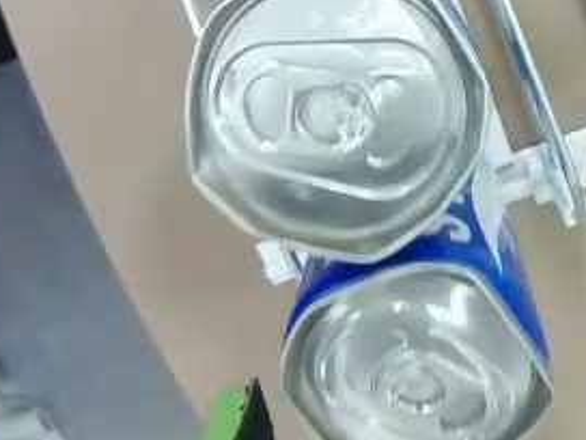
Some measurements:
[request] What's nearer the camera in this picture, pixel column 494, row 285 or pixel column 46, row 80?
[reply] Pixel column 494, row 285
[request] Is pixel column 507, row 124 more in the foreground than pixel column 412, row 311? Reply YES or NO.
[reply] NO
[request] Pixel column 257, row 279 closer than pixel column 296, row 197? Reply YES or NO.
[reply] NO
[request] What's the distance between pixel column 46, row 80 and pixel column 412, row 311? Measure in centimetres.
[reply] About 19.5 cm
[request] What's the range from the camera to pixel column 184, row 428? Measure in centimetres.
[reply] About 148.0 cm
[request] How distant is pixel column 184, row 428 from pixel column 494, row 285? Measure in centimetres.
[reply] About 142.0 cm
